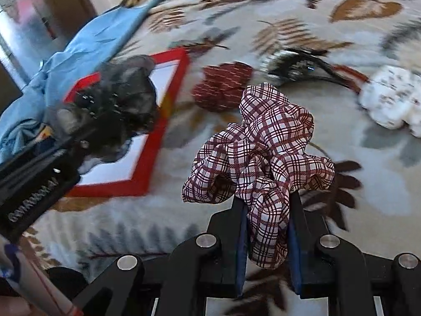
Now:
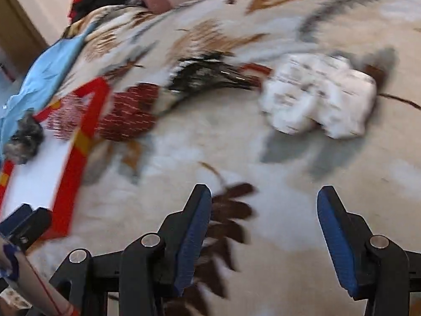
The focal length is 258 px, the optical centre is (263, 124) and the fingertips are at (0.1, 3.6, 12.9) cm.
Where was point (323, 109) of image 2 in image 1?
[414, 113]
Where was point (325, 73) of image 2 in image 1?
[413, 86]
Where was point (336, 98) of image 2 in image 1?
out of view
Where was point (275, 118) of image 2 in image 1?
[377, 114]
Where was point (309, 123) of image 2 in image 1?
[401, 122]
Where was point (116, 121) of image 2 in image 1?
[214, 92]
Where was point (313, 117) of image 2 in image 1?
[405, 118]
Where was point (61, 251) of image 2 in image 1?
[134, 211]
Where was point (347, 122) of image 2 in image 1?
out of view
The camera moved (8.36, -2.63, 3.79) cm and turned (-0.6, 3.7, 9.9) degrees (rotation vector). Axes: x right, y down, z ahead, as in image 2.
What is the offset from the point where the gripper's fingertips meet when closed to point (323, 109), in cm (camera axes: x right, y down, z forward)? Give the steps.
Same point in image 1: (414, 113)
Lens distortion: too large to triangulate
Estimated depth ≈ 19.0 cm
Right of the camera = (x - centre x) × depth / focal length = (323 - 263) × 19.0 / 258 = 4.4 cm
Down from the camera = (y - centre y) × depth / focal length = (109 - 124) × 19.0 / 258 = -1.1 cm
Offset = (right, down, depth) - fingertips = (4.4, -1.1, 19.0) - (0.1, 3.6, 12.9) = (4.3, -4.7, 6.1) cm
Between the fingers? no
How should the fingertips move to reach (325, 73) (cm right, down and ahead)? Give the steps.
Same point in image 1: (413, 86)
Lens distortion: too large to triangulate
Estimated depth ≈ 21.0 cm
Right of the camera ≈ 5.2 cm
Down from the camera ≈ -4.3 cm
Offset = (right, down, depth) - fingertips = (5.2, -4.3, 21.0) - (0.1, 3.6, 12.9) = (5.1, -7.9, 8.1) cm
Between the fingers? no
